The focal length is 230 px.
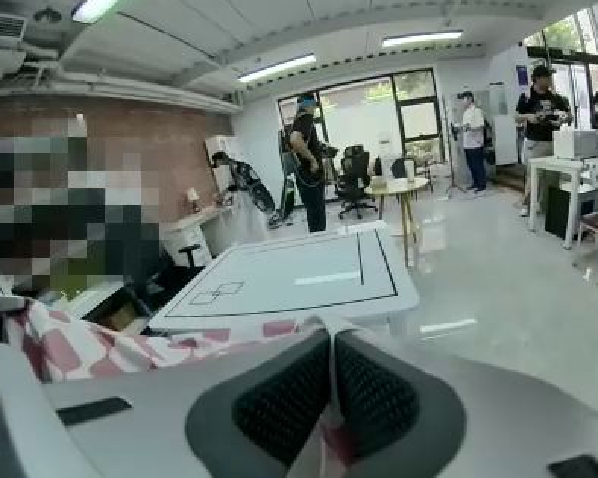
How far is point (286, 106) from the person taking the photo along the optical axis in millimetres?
5317

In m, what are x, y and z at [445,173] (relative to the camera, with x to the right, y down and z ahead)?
(3.618, -1.606, 4.916)

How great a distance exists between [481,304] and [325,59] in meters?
5.456

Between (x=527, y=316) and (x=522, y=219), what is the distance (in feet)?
6.664

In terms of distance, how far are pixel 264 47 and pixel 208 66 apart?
3.472 ft

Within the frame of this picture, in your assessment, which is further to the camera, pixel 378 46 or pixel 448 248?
pixel 378 46

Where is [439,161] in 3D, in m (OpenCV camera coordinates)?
(3.509, -1.939, 4.979)

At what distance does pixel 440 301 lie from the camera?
1.722 m

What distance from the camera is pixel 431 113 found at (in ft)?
15.104

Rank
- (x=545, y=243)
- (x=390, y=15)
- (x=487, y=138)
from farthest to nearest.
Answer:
1. (x=487, y=138)
2. (x=390, y=15)
3. (x=545, y=243)

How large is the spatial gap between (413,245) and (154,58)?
4626 mm

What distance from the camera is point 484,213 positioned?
2.899 m

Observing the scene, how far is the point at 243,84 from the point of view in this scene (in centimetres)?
489.0

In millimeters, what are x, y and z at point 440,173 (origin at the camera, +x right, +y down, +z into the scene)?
(3513, -1611, 4967)

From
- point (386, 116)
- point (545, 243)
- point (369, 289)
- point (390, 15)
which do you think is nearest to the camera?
point (369, 289)

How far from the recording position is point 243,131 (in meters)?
5.806

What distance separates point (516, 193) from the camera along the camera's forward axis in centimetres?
317.7

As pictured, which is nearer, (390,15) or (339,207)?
(390,15)

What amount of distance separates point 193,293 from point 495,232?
3.232 meters

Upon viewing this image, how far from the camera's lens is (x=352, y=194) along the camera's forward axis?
13.307ft

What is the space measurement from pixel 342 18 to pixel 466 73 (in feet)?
12.000

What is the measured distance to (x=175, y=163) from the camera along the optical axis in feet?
12.829
